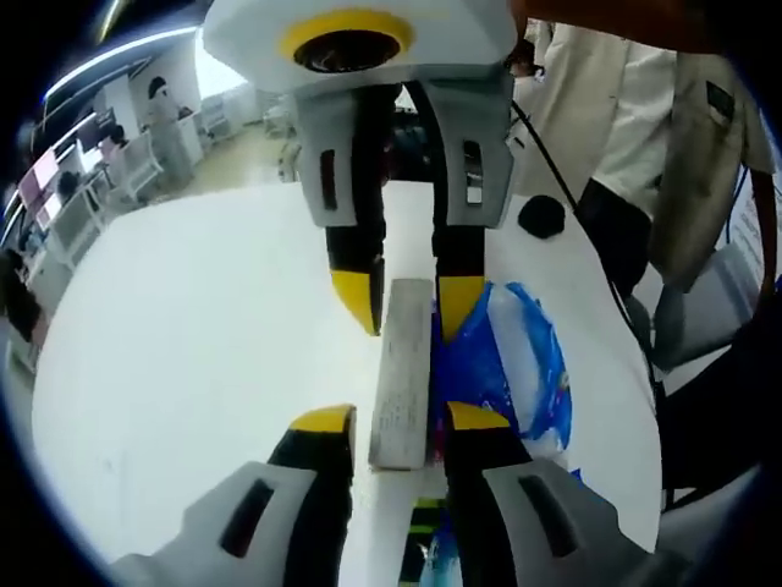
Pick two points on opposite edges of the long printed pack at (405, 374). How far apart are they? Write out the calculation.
Real size ≈ 2.3 cm
Opposite edges: (379, 372), (429, 376)
Apparent size = √((429 - 379)² + (376 - 372)²) = 50 px
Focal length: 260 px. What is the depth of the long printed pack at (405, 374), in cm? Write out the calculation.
Depth = focal length × real size / apparent size = 260 × 2.3 / 50 = 12.0 cm
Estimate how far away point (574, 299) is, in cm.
24.2
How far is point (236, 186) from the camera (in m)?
1.865
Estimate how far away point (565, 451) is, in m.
0.146
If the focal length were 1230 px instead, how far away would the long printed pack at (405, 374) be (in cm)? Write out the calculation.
Depth = focal length × real size / apparent size = 1230 × 2.3 / 50 = 56.6 cm
